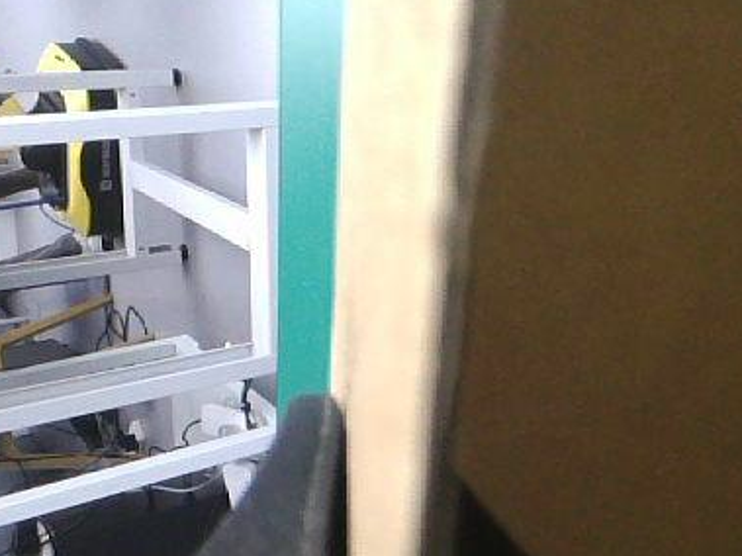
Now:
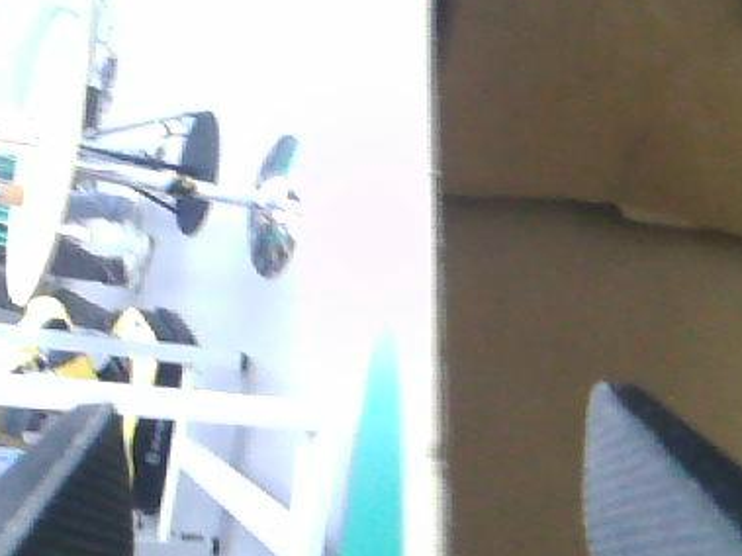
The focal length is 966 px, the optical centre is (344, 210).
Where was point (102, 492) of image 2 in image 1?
on the gripper
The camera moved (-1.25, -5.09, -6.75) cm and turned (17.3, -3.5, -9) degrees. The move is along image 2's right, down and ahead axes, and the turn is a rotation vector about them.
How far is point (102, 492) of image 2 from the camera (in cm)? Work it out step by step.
Match in image 1: it moves with the camera, so can't triangulate
Depth by eye ≈ 10.7 cm
